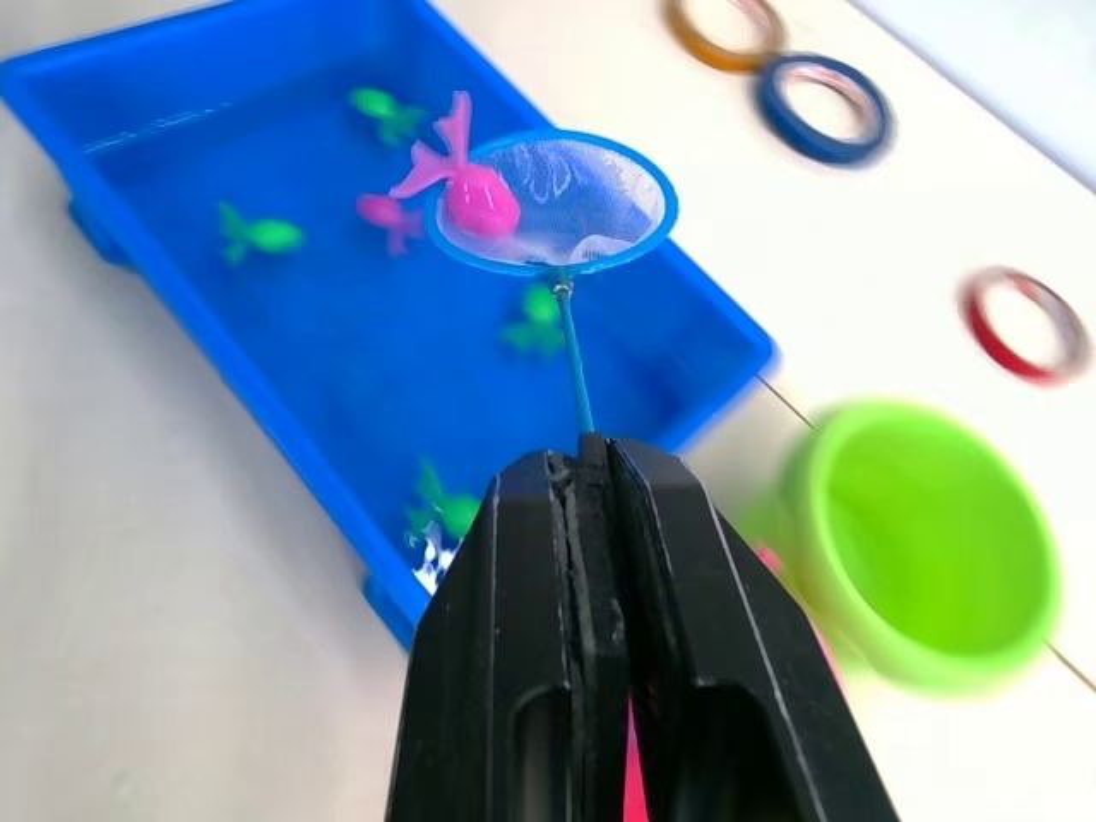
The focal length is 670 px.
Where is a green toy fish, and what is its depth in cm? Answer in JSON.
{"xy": [398, 120], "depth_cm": 36.7}
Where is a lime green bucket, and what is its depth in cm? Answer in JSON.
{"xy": [911, 540], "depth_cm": 30.1}
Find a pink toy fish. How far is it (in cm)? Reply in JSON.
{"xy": [482, 206], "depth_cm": 20.6}
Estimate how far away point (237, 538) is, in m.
0.28
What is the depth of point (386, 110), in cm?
36.4
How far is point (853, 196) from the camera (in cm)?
46.3
